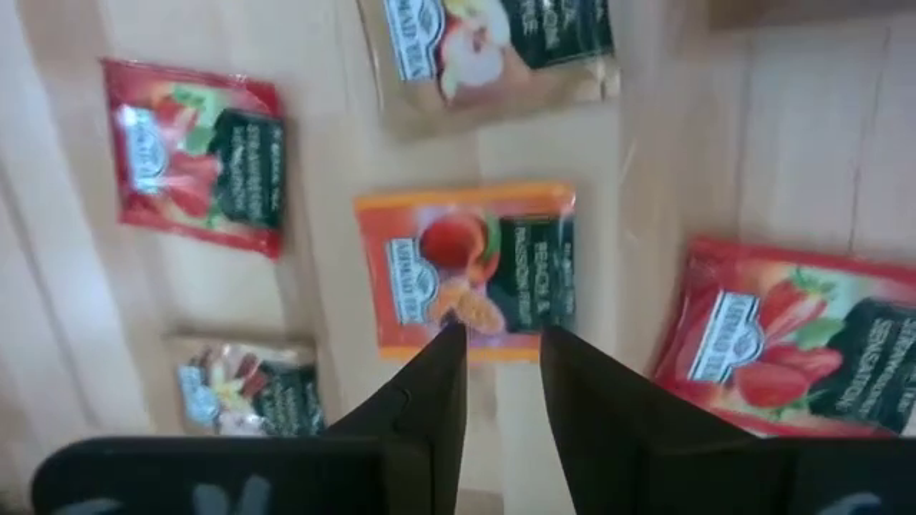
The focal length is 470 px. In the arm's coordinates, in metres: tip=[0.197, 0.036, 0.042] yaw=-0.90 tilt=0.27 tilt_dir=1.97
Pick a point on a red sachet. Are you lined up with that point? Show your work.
Red sachet: at (202, 155)
Going straight down, the gripper lands at: (531, 273)
Gap right in the image: about -0.124 m
Gap up in the image: about 0.037 m
Image right, in the arm's axes = (cos(yaw), sin(yaw)) = (cos(-0.90), sin(-0.90)) = (0.622, -0.783)
Image up, in the arm's axes = (-sin(yaw), cos(yaw)) = (0.783, 0.622)
Move = gap right * image right + gap up * image up = -0.124 * (0.622, -0.783) + 0.037 * (0.783, 0.622) = (-0.048, 0.120) m
Goal = tip + move = (0.197, 0.036) + (-0.048, 0.120) = (0.149, 0.156) m
Length of the move = sqrt((-0.048)^2 + 0.120^2) = 0.129 m
Lined up (within 0.02 m)? 0.129 >= 0.02, so no
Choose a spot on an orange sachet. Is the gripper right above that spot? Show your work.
Orange sachet: at (465, 269)
Going straight down, the gripper lands at: (531, 273)
Gap right in the image: about -0.022 m
Gap up in the image: about 0.000 m
Image right, in the arm's axes = (cos(yaw), sin(yaw)) = (cos(-0.90), sin(-0.90)) = (0.622, -0.783)
Image up, in the arm's axes = (-sin(yaw), cos(yaw)) = (0.783, 0.622)
Move = gap right * image right + gap up * image up = -0.022 * (0.622, -0.783) + 0.000 * (0.783, 0.622) = (-0.014, 0.017) m
Goal = tip + move = (0.197, 0.036) + (-0.014, 0.017) = (0.183, 0.053) m
Length of the move = sqrt((-0.014)^2 + 0.017^2) = 0.022 m
Lined up (within 0.02 m)? 0.022 >= 0.02, so no
